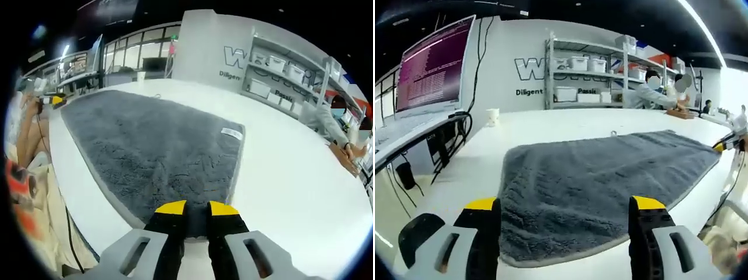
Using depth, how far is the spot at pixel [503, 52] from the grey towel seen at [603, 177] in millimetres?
2814 mm.
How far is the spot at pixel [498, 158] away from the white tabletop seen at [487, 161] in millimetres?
30 mm.
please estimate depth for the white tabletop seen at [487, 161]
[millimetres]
310 mm.
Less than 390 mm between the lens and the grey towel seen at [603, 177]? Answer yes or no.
Yes.
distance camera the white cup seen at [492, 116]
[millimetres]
615 mm.
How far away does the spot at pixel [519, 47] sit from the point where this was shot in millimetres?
2214 mm.
